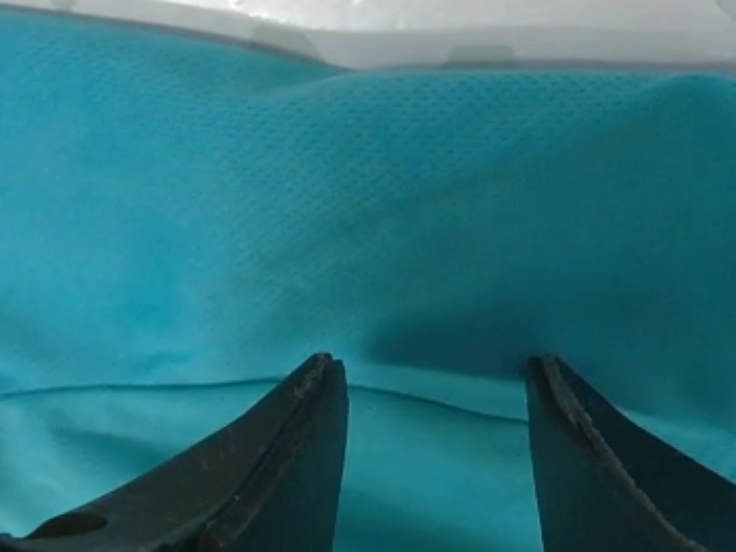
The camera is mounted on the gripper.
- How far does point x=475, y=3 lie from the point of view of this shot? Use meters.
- about 0.126 meters
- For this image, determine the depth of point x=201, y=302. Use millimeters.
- about 161 millimeters
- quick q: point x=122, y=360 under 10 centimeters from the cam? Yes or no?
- no
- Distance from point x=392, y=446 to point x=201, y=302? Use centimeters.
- about 4.7 centimeters
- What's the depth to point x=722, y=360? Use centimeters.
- about 13.4 centimeters
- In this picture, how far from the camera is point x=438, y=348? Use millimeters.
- about 151 millimeters
